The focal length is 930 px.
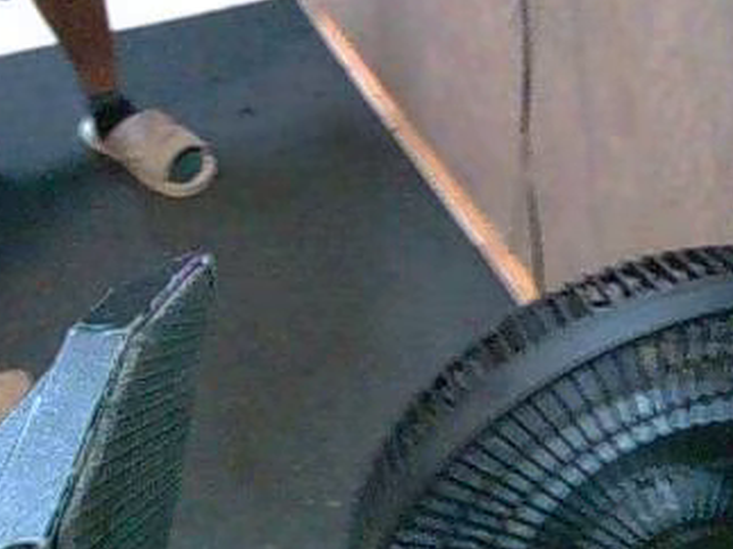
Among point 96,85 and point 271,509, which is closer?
point 271,509

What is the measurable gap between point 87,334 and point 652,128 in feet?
2.562

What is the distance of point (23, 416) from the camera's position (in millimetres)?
82

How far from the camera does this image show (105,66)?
130.4 cm

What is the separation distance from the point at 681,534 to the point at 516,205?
68.2 centimetres

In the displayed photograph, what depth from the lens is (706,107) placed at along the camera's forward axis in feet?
2.389

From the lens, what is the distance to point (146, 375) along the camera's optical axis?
3.58 inches

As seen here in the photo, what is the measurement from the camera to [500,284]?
3.902 ft

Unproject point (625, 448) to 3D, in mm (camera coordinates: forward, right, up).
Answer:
(432, 118, -78)

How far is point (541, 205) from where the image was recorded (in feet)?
3.445

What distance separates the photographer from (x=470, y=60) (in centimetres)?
110.1

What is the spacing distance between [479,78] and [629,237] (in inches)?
11.74

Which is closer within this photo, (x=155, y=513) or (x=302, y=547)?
(x=155, y=513)

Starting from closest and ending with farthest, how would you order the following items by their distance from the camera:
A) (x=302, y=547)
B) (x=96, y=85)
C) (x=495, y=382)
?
(x=495, y=382) < (x=302, y=547) < (x=96, y=85)

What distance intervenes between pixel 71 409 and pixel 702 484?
1.410ft

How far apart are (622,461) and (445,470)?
0.089m

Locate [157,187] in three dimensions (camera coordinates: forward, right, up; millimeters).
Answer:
(1312, -297, 125)

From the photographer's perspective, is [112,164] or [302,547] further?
[112,164]

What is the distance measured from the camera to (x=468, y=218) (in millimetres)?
1247

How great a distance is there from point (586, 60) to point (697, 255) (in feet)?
1.664

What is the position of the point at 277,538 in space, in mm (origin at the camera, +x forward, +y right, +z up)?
(960, -89, -262)

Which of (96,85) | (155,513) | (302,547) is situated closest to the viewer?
(155,513)

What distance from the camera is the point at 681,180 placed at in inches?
31.27
